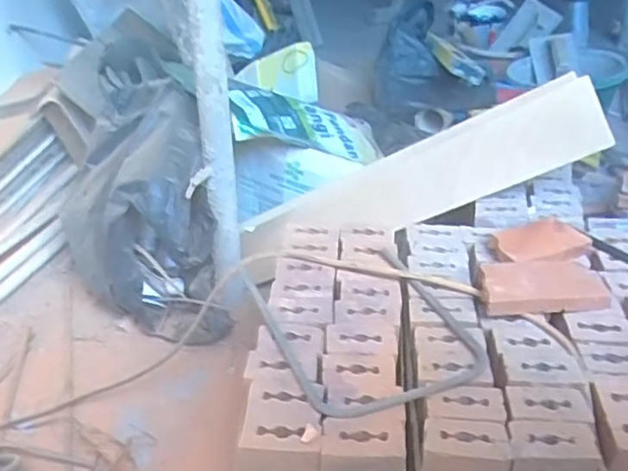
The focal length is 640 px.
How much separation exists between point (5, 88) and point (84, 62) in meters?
0.244

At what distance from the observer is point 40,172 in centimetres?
129.0

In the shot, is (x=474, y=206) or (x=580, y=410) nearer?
(x=580, y=410)

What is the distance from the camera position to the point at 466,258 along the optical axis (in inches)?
27.78

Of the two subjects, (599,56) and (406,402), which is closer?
(406,402)

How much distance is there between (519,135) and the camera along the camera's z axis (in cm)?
82.0

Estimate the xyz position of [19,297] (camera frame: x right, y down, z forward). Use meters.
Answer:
(-0.466, 0.098, 1.009)

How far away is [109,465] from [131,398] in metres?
0.105

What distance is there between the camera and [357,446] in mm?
484

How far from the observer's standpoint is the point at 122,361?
87.4 centimetres

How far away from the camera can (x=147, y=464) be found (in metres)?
0.740

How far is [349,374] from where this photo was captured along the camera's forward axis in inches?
21.67

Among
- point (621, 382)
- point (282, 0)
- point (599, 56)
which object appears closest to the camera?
point (621, 382)

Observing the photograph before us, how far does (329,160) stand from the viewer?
3.131ft

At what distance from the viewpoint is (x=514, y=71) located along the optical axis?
64.29 inches

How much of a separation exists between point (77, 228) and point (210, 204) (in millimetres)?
201

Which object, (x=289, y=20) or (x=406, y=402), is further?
(x=289, y=20)

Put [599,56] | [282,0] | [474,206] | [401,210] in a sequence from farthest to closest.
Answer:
[282,0], [599,56], [401,210], [474,206]

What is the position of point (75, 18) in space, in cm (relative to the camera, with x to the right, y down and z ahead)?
(-52.9, -48.1, 141.4)

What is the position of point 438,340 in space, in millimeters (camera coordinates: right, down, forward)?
(116, 98, 594)

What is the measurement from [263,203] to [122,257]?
0.259 m

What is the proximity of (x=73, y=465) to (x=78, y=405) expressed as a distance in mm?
79

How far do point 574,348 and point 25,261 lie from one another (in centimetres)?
86.9
